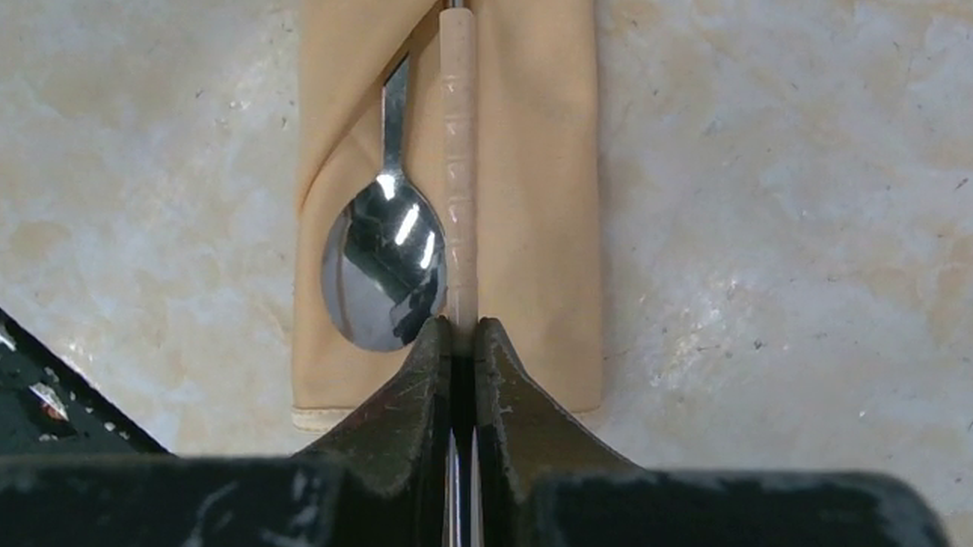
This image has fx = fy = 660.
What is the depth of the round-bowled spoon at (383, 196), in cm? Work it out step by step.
Actual size ≈ 7.6 cm
Endpoints: (383, 85), (383, 350)
Size in the image = 350 - 85 = 265 px
Depth = focal length * actual size / size in the image = 660 * 7.6 / 265 = 18.9 cm
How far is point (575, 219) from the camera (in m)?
0.19
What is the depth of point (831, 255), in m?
0.19
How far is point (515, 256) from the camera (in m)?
0.19
